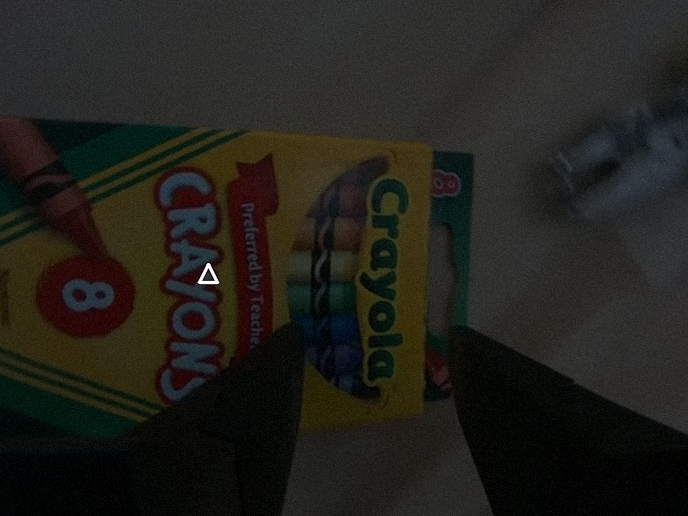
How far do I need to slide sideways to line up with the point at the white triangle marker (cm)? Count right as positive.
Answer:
-3.7
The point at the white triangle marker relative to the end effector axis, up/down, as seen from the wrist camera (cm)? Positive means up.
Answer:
2.0
